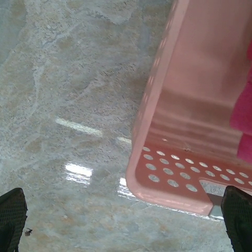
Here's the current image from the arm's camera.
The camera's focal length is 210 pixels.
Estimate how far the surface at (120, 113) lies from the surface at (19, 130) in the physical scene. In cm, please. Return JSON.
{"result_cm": 10.4}
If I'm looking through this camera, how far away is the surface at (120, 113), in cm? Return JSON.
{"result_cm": 20.6}
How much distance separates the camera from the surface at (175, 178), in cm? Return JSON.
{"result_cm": 15.9}
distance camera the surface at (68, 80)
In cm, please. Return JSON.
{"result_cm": 19.5}
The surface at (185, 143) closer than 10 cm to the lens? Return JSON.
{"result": false}
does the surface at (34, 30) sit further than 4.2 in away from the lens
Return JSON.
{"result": true}
